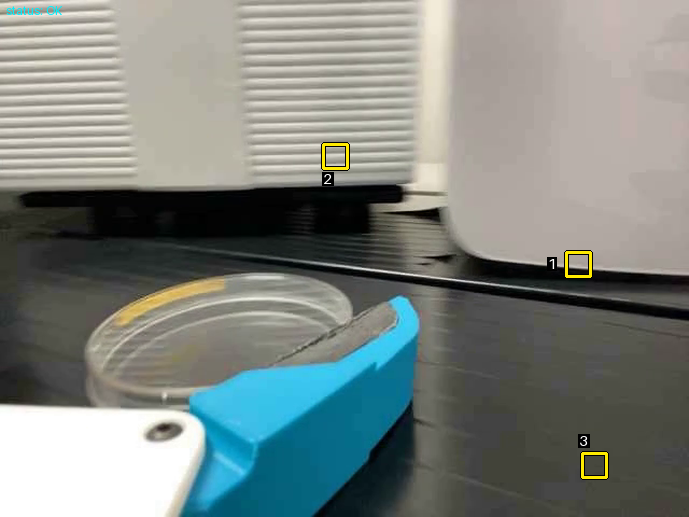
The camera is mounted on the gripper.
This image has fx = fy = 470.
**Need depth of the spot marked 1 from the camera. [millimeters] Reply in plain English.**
The picture puts the spot marked 1 at a depth of 208 mm.

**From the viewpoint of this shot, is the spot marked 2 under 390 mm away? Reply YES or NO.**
YES

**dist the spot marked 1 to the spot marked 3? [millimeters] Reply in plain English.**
The spot marked 1 and the spot marked 3 are 116 mm apart.

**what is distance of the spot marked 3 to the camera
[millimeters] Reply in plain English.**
The distance from the camera to the spot marked 3 is 111 mm.

